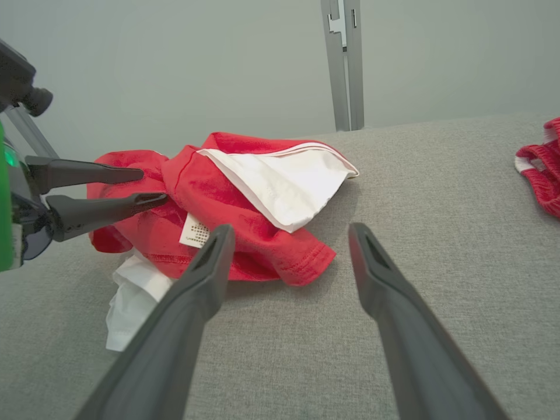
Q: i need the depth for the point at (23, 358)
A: 25.5 centimetres
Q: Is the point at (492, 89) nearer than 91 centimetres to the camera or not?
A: Yes
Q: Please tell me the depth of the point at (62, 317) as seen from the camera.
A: 27.7 centimetres
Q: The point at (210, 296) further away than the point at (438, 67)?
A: No
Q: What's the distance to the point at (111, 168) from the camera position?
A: 25.1 centimetres
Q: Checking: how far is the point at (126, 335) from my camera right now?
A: 23.0 centimetres
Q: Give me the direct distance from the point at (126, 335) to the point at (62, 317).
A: 10.1 centimetres
